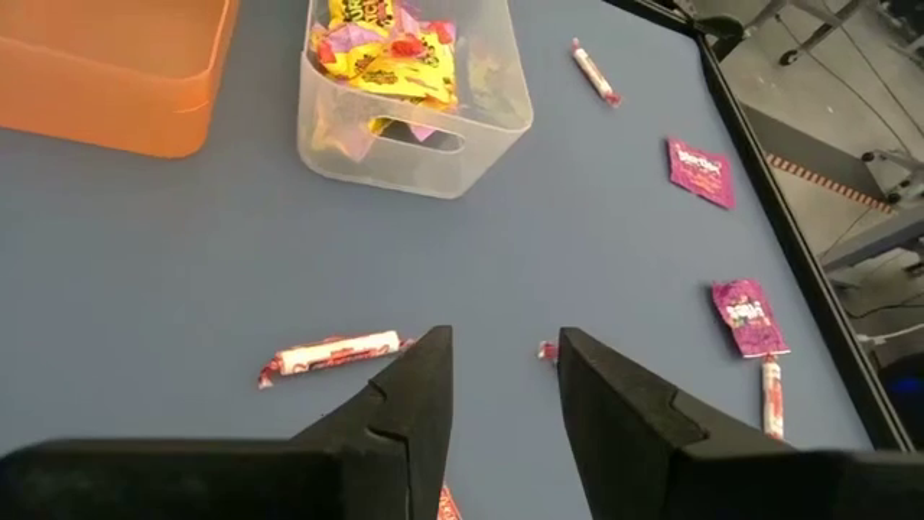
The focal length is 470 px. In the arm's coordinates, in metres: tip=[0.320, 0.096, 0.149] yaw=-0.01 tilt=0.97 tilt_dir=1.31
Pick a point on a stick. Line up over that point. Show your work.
Stick: at (329, 354)
Spot straight below the gripper: (376, 457)
Error right in the picture ≈ -0.031 m
Error up in the picture ≈ 0.047 m
Picture right, in the arm's axes = (cos(yaw), sin(yaw)) = (cos(-0.01), sin(-0.01)) = (1.000, -0.010)
Picture up, in the arm's axes = (-sin(yaw), cos(yaw)) = (0.010, 1.000)
Move = error right × picture right + error up × picture up = -0.031 × (1.000, -0.010) + 0.047 × (0.010, 1.000) = (-0.031, 0.047) m
Target = tip + move = (0.320, 0.096) + (-0.031, 0.047) = (0.289, 0.143) m
Distance to move = √((-0.031)² + 0.047²) = 0.056 m
Lined up already (within 0.02 m)? 0.056 ≥ 0.02, so no
